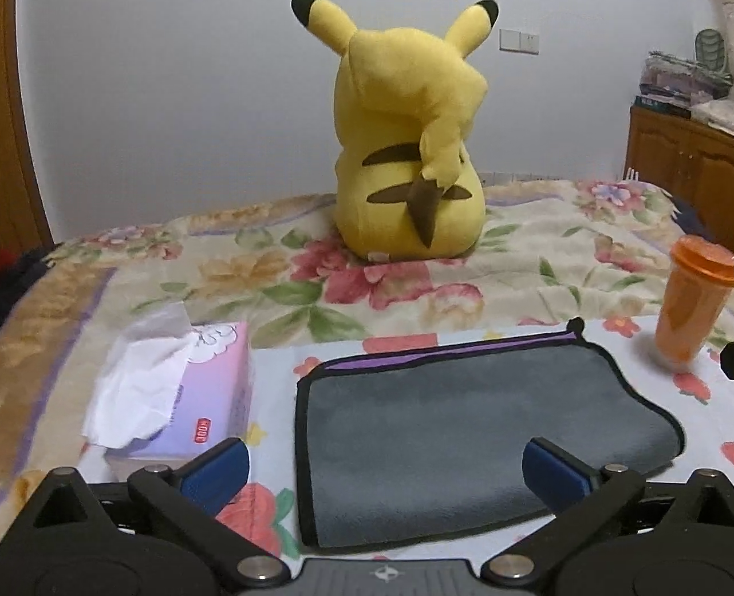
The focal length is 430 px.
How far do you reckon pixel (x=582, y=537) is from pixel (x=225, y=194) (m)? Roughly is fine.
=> about 1.65 meters
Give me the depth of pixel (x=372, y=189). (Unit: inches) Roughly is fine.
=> about 23 inches
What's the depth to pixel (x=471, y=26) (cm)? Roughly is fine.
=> about 60 centimeters
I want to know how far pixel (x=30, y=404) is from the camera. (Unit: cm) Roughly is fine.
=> about 35 centimeters
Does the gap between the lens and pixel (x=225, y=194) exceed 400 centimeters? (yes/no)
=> no
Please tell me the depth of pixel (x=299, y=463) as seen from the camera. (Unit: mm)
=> about 277 millimeters
